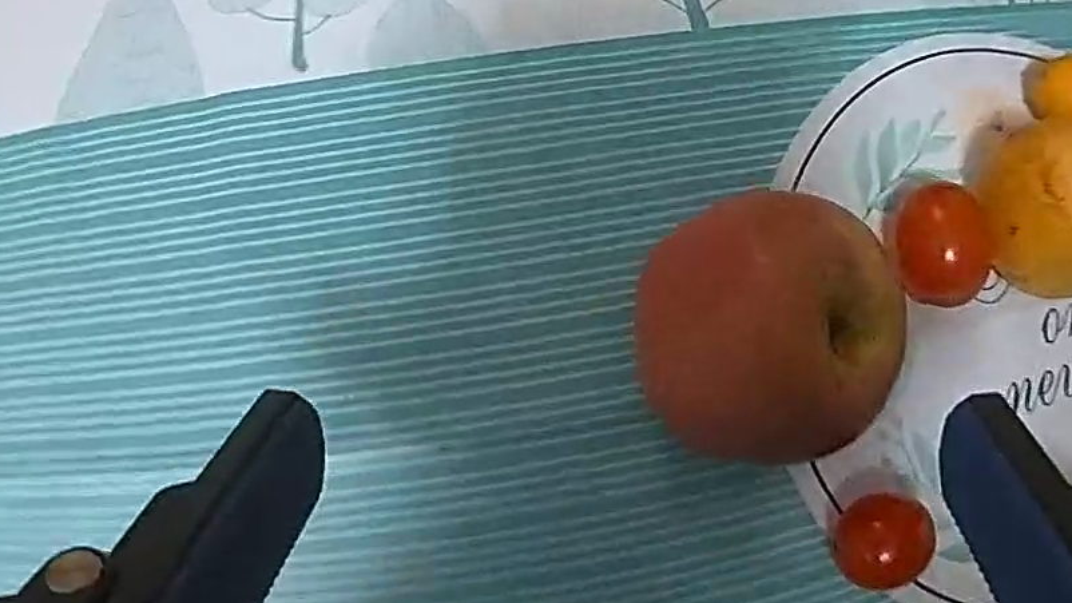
(1) If the tomato @ x=882, y=540 and the red apple were each laid flat in a case, which would need the shorter case, the tomato @ x=882, y=540 or the red apple? Format: JSON
Solution: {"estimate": "the tomato"}
(2) Which image direction, right or left, takes a centred tool away from the yellow pear? Format: JSON
Solution: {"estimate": "left"}
(3) To set a block down between the yellow pear and the tomato @ x=882, y=540 in the image, which side of the tomato @ x=882, y=540 should it go on, right or left? Format: JSON
Solution: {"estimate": "right"}
(4) True or false: the tomato @ x=882, y=540 is not smaller than the red apple in real life? Format: JSON
Solution: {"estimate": "false"}
